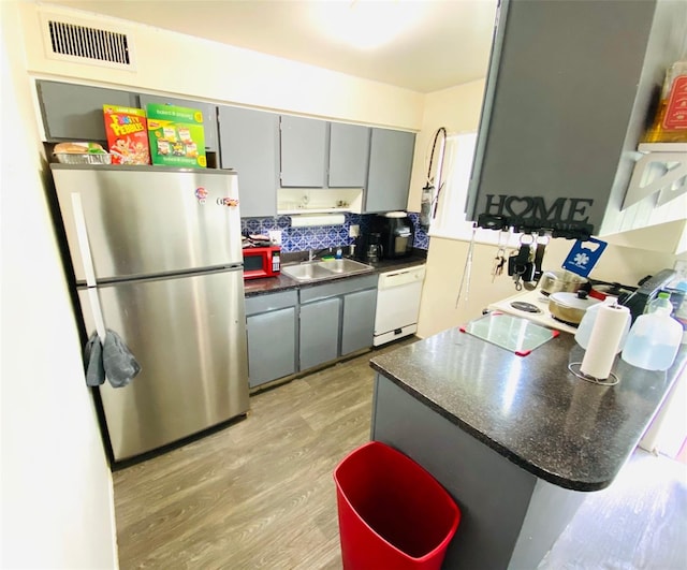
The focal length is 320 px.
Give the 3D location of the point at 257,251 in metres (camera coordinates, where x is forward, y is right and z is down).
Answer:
(2.38, -0.63, -0.24)

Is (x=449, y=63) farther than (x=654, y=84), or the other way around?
(x=449, y=63)

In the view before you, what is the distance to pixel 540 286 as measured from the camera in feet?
6.60

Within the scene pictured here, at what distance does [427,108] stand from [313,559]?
131 inches

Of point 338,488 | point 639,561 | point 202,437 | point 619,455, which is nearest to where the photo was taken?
point 619,455

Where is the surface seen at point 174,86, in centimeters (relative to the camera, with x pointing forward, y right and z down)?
(194, -101, -119)

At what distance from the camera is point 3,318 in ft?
1.70

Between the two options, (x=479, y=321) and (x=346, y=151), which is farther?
(x=346, y=151)

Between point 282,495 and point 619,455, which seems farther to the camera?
point 282,495

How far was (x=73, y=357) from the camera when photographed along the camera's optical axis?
1234mm

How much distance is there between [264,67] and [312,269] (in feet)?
5.18

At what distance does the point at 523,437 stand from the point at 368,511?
73 cm

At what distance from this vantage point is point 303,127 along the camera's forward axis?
2.43 m

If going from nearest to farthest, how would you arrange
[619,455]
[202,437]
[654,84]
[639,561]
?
1. [654,84]
2. [619,455]
3. [639,561]
4. [202,437]

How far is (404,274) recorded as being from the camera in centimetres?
306

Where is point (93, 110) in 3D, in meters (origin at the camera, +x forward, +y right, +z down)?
(1.75, -1.35, -0.95)

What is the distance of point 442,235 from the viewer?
3.02 meters

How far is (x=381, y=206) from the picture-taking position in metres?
3.06

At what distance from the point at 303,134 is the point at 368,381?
6.66 ft

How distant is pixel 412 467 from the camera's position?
1.14 metres

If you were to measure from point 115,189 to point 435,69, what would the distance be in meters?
2.21

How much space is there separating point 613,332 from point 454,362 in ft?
1.68

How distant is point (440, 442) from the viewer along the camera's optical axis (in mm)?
1058
